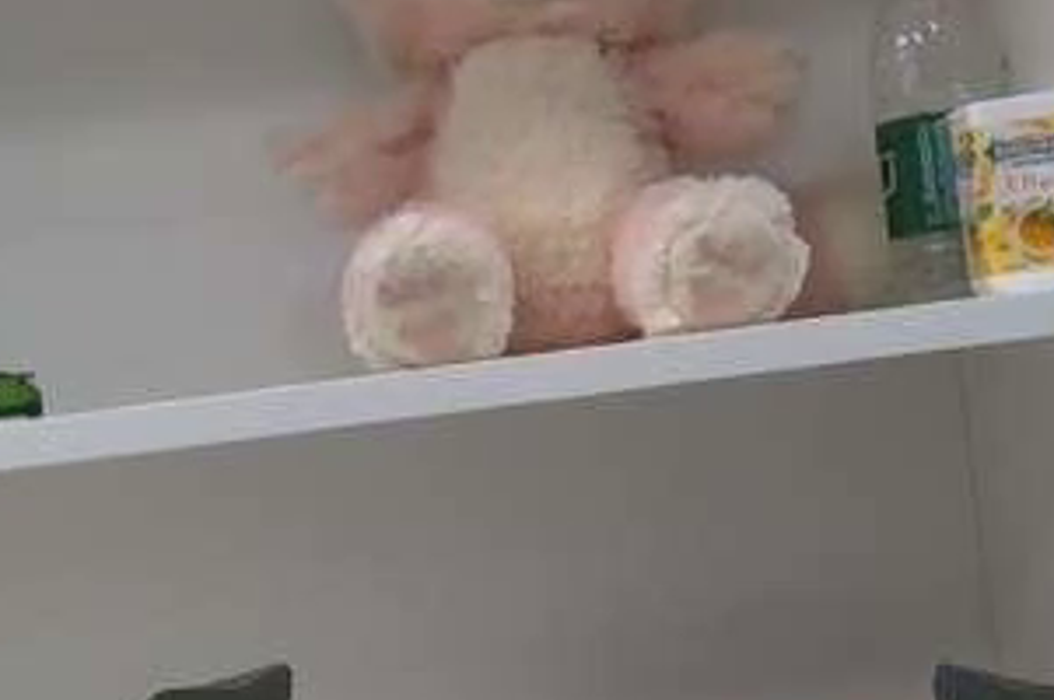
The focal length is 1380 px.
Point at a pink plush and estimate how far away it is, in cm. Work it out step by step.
Pixel: (527, 201)
Edges: (365, 106), (785, 51)
Apparent size = √((785 − 365)² + (106 − 51)²) = 424 px
Real size ≈ 19.8 cm
Depth = focal length × real size ÷ apparent size = 1380 × 19.8 ÷ 424 = 64.4 cm
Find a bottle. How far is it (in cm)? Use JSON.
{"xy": [940, 61], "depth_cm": 62.1}
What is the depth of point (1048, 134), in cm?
55.7
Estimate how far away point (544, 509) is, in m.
0.767
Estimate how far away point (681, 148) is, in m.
0.653
